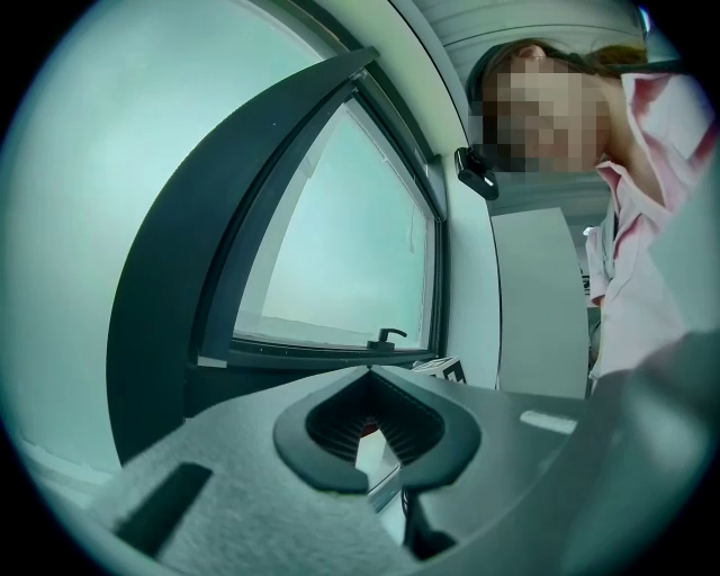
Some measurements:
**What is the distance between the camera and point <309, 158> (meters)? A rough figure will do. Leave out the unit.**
0.34

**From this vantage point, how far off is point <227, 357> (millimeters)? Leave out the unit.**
150

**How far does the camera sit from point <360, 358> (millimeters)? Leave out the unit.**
350

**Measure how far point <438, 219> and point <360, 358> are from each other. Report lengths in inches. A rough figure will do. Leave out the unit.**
35

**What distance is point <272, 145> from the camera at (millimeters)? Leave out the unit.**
165

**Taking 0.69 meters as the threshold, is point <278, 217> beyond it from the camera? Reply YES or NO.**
NO

